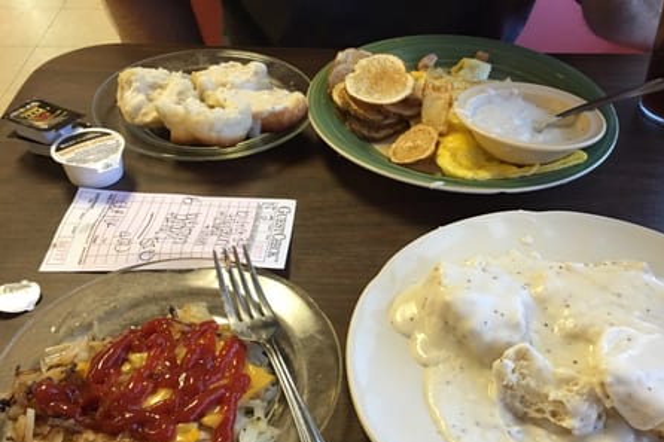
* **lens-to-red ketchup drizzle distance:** 53.4 cm
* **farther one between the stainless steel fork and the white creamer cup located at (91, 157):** the white creamer cup
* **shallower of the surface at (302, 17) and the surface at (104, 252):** the surface at (104, 252)
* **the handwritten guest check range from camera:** 66.4 cm
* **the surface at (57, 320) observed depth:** 57.0 cm
